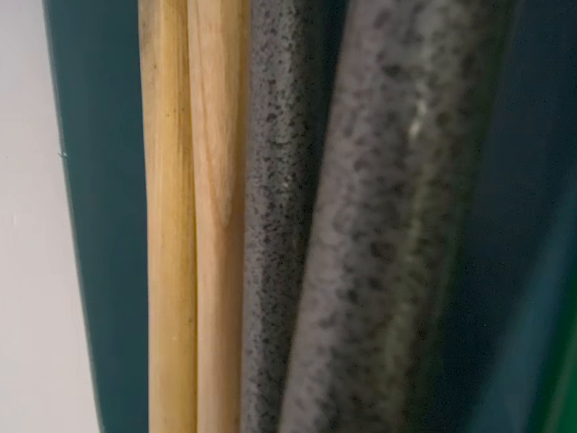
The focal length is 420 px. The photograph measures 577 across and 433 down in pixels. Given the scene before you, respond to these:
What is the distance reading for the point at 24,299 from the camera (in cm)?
25.0

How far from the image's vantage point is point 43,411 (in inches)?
10.80

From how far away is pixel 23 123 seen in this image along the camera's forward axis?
232mm

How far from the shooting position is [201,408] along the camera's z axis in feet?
0.415

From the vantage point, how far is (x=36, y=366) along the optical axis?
26.4 centimetres

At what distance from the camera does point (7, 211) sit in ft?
0.767

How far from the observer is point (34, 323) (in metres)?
0.258
